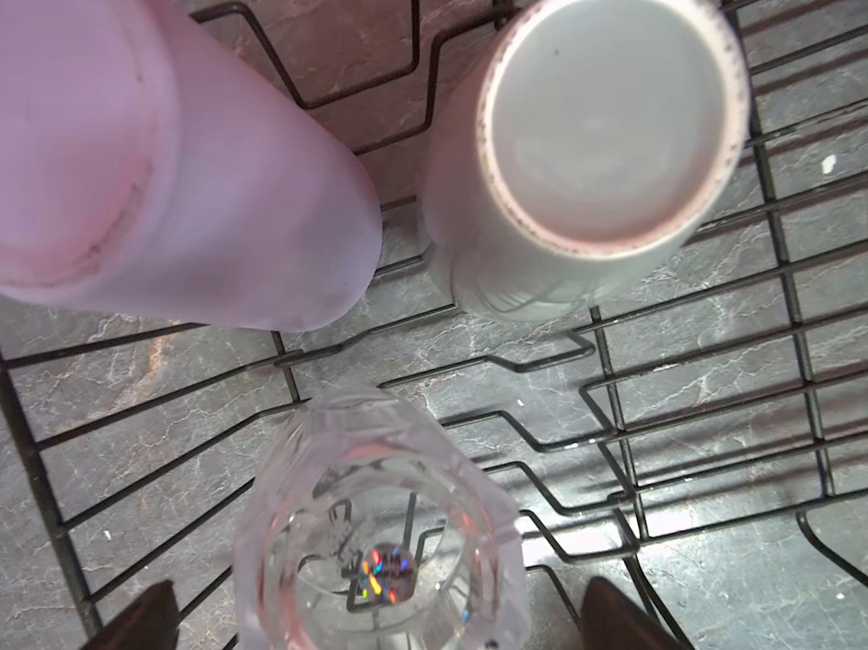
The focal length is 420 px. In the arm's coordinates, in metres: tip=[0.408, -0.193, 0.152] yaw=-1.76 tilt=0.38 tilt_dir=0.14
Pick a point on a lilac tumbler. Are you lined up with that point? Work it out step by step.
Lilac tumbler: pixel (123, 164)
Where the gripper would land: (410, 433)
Offset right in the image ≈ -0.041 m
Offset up in the image ≈ 0.085 m
Image right, in the arm's axes = (cos(yaw), sin(yaw)) = (cos(-1.76), sin(-1.76)) = (-0.188, -0.982)
Image up, in the arm's axes = (-sin(yaw), cos(yaw)) = (0.982, -0.188)
Move = offset right * image right + offset up * image up = -0.041 * (-0.188, -0.982) + 0.085 * (0.982, -0.188) = (0.091, 0.024) m
Target = tip + move = (0.408, -0.193) + (0.091, 0.024) = (0.499, -0.169) m
Distance to move = sqrt(0.091^2 + 0.024^2) = 0.094 m
Lined up (within 0.02 m)? 0.094 >= 0.02, so no
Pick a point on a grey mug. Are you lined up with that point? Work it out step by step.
Grey mug: pixel (599, 124)
Where the gripper would land: (410, 433)
Offset right in the image ≈ 0.046 m
Offset up in the image ≈ 0.097 m
Image right, in the arm's axes = (cos(yaw), sin(yaw)) = (cos(-1.76), sin(-1.76)) = (-0.188, -0.982)
Image up, in the arm's axes = (-sin(yaw), cos(yaw)) = (0.982, -0.188)
Move = offset right * image right + offset up * image up = 0.046 * (-0.188, -0.982) + 0.097 * (0.982, -0.188) = (0.087, -0.063) m
Target = tip + move = (0.408, -0.193) + (0.087, -0.063) = (0.495, -0.256) m
Distance to move = sqrt(0.087^2 + (-0.063)^2) = 0.107 m
Lined up (within 0.02 m)? 0.107 >= 0.02, so no
